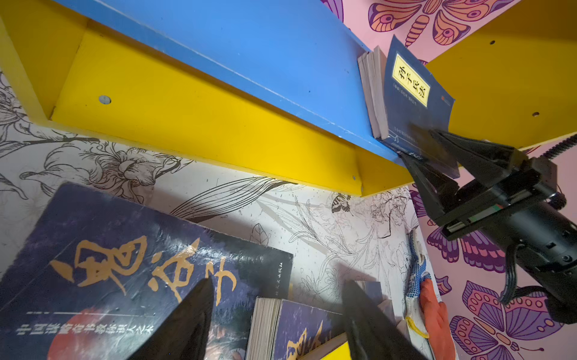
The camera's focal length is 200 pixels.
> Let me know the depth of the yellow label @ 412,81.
27.7 centimetres.
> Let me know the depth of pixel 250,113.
31.9 centimetres.
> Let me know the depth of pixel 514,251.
19.7 centimetres.
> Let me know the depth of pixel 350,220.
40.7 centimetres.
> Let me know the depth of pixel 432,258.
61.1 centimetres.
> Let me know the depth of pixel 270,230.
28.7 centimetres.
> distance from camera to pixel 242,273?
19.5 centimetres.
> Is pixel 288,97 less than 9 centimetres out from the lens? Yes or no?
No.
